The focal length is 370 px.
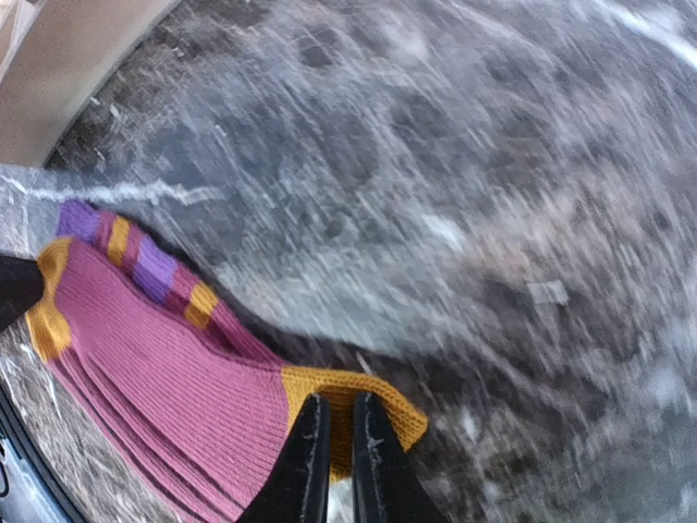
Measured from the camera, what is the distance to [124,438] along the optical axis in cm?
12.3

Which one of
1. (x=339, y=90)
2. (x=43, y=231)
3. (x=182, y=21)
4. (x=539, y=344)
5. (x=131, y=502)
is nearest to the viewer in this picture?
(x=539, y=344)

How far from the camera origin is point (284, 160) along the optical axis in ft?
0.347

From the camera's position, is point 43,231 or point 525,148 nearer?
point 525,148

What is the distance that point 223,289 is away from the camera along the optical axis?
115 mm

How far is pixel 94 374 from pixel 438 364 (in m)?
0.136

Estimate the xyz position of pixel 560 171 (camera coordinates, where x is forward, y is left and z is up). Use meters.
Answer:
(0.076, -0.053, 0.021)

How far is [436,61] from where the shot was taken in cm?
8.7

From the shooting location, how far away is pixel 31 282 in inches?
4.28

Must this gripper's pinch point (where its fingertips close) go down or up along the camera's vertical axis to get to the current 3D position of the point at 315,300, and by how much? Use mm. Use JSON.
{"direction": "up", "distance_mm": 20}

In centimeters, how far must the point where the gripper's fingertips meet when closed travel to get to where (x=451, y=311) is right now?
3.3

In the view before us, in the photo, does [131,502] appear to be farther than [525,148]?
Yes

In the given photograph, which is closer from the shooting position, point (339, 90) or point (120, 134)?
point (339, 90)

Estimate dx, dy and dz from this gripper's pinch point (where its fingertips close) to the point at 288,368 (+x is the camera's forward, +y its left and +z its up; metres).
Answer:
(0.018, 0.015, 0.001)

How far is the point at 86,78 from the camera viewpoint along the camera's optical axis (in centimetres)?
14.3

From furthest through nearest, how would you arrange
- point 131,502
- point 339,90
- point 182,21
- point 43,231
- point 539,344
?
point 43,231
point 131,502
point 182,21
point 339,90
point 539,344

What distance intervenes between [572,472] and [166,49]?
0.676 feet

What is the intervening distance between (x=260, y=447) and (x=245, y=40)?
0.435 ft

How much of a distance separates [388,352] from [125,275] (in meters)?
0.100

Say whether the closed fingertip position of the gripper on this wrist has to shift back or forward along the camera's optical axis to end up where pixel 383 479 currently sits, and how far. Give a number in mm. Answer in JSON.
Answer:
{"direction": "back", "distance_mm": 32}

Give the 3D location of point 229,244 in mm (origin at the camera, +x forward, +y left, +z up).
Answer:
(114, 34, 6)

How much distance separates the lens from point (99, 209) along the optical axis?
0.477 feet

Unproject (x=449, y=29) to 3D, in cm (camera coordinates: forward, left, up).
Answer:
(8.5, -3.0, 6.3)

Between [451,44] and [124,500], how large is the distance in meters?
0.247

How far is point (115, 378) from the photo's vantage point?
0.124 m

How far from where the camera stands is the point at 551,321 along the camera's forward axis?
0.254 feet

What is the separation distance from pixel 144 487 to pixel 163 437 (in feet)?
0.204
